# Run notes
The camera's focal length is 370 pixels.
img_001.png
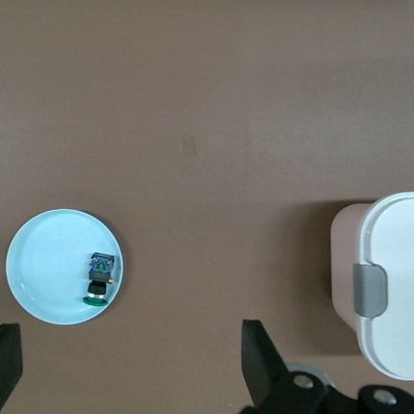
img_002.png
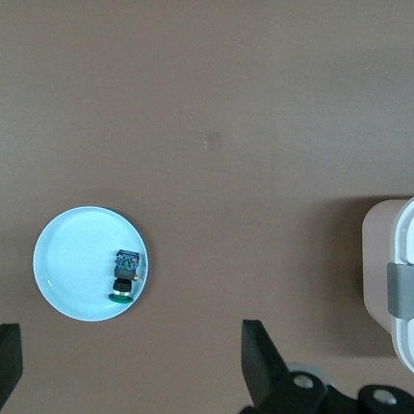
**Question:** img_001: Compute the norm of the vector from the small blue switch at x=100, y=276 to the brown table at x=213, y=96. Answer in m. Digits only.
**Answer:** 0.338

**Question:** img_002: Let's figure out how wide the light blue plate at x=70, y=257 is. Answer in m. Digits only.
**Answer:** 0.186

